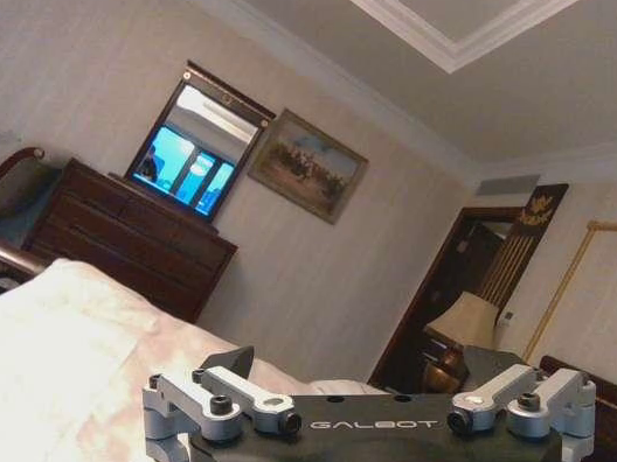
Compute the norm of the vector from the surface at (575,201) to the surface at (492,20). [feet] 3.9 feet.
Give me the range from the camera to the surface at (89,415). [feet] 2.5 feet.
Range to the surface at (28,72)? [feet] 10.9 feet.
Quick one: depth of the surface at (575,201)? [feet] 9.0 feet.
Does the surface at (379,299) sit beyond the 5.3 feet mark from the camera? Return a boolean. True
From where this photo was taken, how far away is the surface at (437,189)? [feet] 13.1 feet.
Of the surface at (492,20) and the surface at (83,345), is the latter farther from the camera? Return a boolean. False
